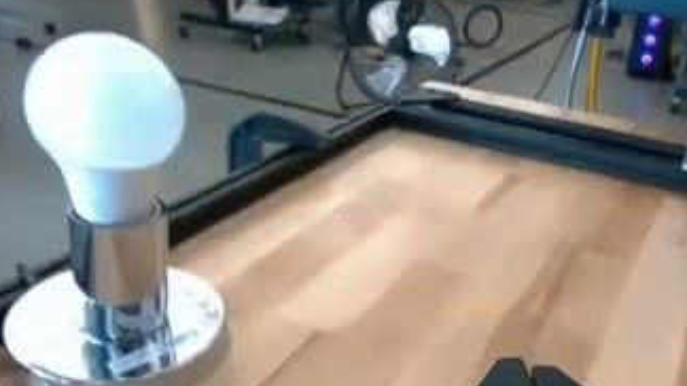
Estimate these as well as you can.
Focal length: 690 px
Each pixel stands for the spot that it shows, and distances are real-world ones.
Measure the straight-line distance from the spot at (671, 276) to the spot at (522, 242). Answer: ~104 mm
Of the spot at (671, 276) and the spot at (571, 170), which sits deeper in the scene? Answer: The spot at (571, 170)
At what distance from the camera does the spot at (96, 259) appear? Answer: ~322 mm
